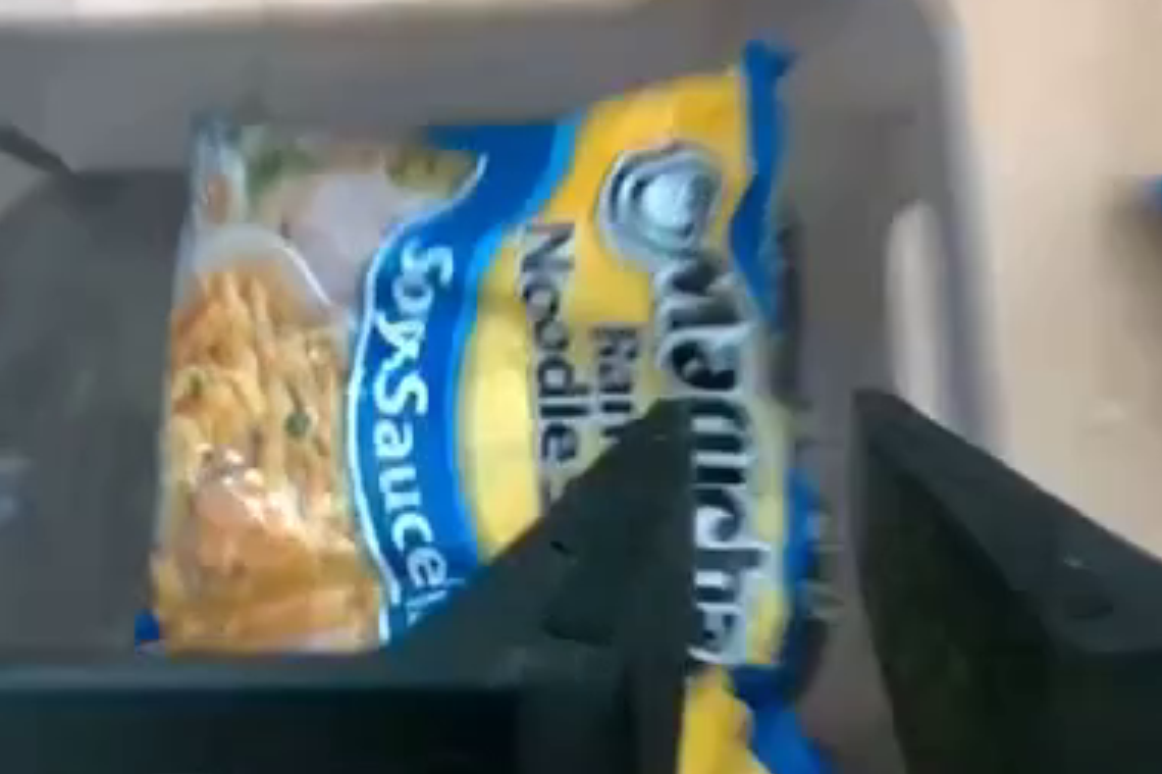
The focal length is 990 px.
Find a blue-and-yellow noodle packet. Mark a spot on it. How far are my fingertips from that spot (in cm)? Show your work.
Where the fingertips would meet: pixel (762, 450), depth ~ 10.9 cm
Blue-and-yellow noodle packet: pixel (472, 286), depth ~ 15.8 cm
Ahead = object depth - fingertip depth = 15.8 - 10.9 = 4.9 cm
Right of the fingertips ~ -4.1 cm
Down from the fingertips ~ -1.8 cm
Straight-line distance = sqrt(ahead**2 + right**2 + down**2) = sqrt(4.9**2 + (-4.1)**2 + (-1.8)**2) = 6.6 cm
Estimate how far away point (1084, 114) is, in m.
0.23
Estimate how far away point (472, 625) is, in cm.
6.0
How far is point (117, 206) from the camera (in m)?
0.22
